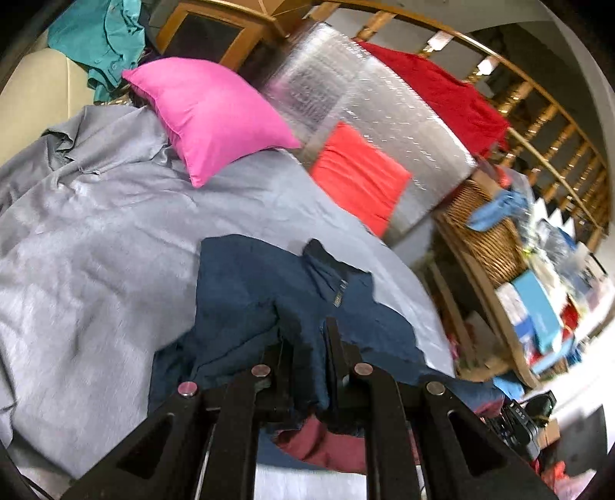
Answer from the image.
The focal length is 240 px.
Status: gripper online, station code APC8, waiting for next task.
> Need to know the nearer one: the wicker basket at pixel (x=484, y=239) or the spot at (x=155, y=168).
the spot at (x=155, y=168)
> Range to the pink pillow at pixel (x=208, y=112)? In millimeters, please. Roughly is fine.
~361 millimetres
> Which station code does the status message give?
APC8
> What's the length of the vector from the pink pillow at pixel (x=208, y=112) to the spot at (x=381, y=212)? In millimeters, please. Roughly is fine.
~798 millimetres
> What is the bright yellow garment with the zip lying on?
The garment with the zip is dark blue, not bright yellow, and it is lying on a grey sheet.
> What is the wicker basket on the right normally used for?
Holding or storing things
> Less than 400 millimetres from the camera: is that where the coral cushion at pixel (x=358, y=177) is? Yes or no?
no
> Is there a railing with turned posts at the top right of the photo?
Yes, a curved railing with turned posts runs along the top right.
